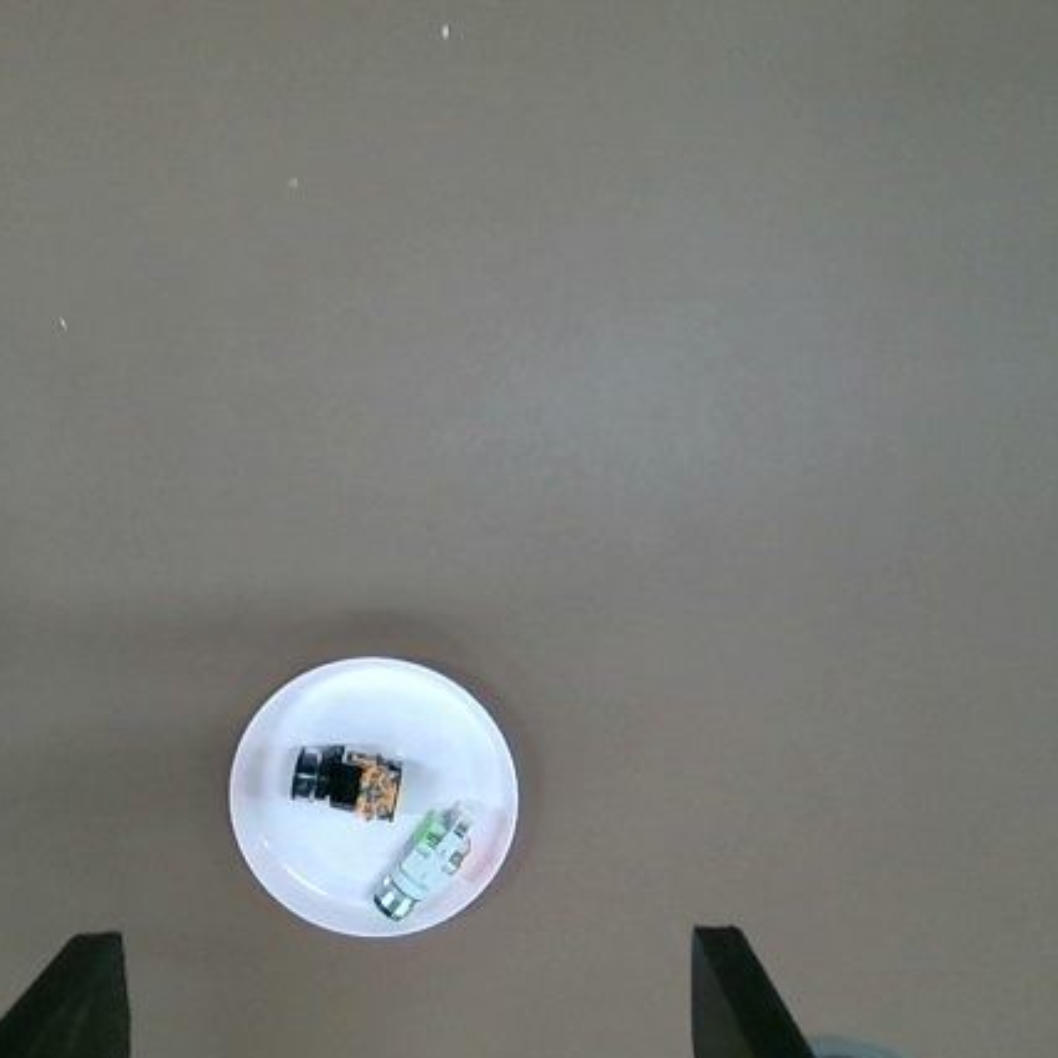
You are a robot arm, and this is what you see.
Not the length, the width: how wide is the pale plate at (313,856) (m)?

0.181 metres

